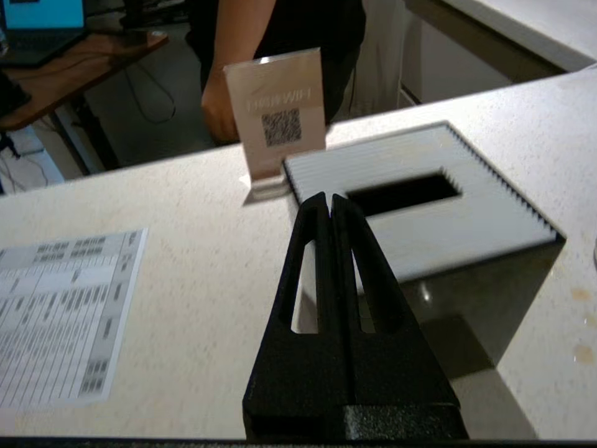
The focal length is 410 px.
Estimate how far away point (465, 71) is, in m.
1.050
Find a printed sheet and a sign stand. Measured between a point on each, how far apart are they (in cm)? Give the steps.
Printed sheet: at (13, 311), depth ≈ 41.2 cm
Sign stand: at (276, 112), depth ≈ 46.0 cm
Gap in the image plane ≈ 34.2 cm
Depth gap = 46.0 - 41.2 = 4.8 cm
Distance = √(gap in the image plane² + depth gap²) = √(34.2² + 4.8²) = 34.5 cm
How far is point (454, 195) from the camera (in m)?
0.263
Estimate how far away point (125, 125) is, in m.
1.520
